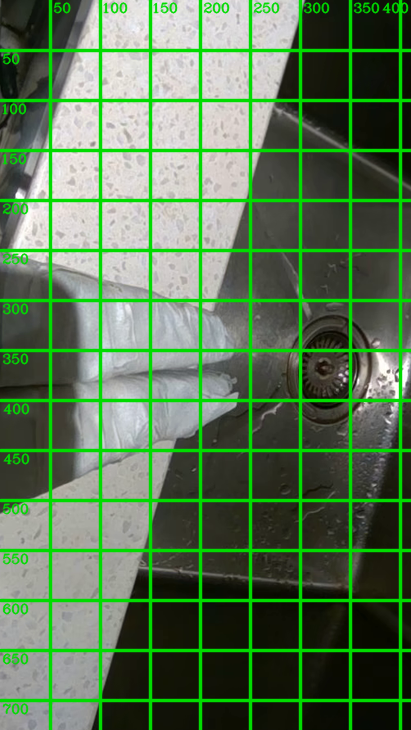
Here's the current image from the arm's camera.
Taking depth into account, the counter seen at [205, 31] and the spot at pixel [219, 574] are 49 centimetres apart.
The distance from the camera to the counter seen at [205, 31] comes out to 24 centimetres.
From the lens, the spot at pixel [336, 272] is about 59 centimetres away.
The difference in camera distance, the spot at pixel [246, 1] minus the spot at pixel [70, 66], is 4 centimetres.
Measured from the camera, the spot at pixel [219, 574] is 55 centimetres away.
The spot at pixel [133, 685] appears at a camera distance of 36 centimetres.
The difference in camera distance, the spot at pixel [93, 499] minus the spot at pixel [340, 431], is -37 centimetres.
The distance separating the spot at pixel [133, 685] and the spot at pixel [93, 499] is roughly 19 centimetres.
